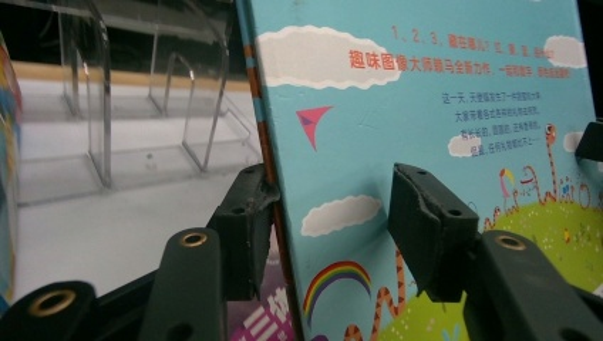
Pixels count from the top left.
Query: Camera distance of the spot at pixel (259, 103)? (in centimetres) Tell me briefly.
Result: In camera coordinates, the spot at pixel (259, 103) has a depth of 8.5 centimetres.
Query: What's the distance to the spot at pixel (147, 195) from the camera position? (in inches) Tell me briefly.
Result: The distance from the camera to the spot at pixel (147, 195) is 9.7 inches.
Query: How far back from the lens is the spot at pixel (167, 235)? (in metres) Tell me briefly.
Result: The distance from the camera to the spot at pixel (167, 235) is 0.225 metres.
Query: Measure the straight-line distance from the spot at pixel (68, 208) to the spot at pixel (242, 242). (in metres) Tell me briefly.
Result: Between the spot at pixel (68, 208) and the spot at pixel (242, 242), the distance is 0.205 metres.
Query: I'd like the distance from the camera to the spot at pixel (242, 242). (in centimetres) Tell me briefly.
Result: Along the camera's viewing axis, the spot at pixel (242, 242) is 7.1 centimetres out.
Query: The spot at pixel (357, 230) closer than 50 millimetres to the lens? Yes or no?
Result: no
